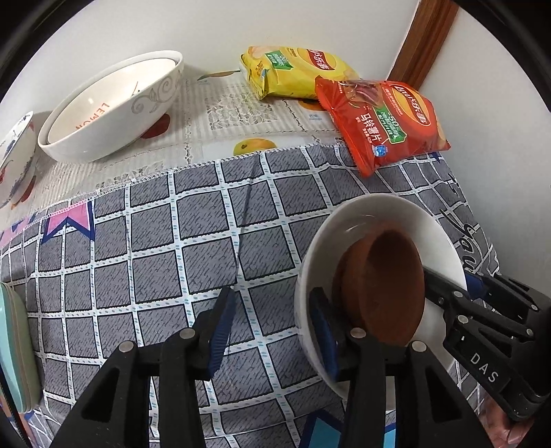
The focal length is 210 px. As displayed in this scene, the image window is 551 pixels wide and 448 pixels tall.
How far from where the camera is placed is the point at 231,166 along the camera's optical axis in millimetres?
168

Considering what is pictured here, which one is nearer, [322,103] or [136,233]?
[136,233]

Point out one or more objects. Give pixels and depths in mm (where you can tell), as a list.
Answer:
- blue-and-red painted bowl (17,155)
- large white patterned bowl (114,107): 108 mm
- small brown bowl (386,286): 102 mm

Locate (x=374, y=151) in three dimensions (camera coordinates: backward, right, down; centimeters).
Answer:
(-16.0, 9.1, -7.9)

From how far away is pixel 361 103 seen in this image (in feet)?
0.519

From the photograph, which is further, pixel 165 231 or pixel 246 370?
pixel 165 231

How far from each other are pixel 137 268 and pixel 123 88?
0.883 feet

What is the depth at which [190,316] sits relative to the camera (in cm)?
12.8

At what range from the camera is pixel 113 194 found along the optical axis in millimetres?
147

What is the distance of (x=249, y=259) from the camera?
147 mm

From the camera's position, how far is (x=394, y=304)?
3.91 inches

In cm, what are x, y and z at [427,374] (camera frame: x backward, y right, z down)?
(-4.9, 5.6, 4.8)

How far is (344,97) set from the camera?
0.165 meters

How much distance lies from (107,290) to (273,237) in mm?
138

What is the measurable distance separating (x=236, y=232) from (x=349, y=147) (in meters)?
0.125

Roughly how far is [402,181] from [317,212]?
0.413 feet

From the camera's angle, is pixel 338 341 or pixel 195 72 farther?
pixel 195 72

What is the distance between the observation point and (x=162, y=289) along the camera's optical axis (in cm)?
13.1
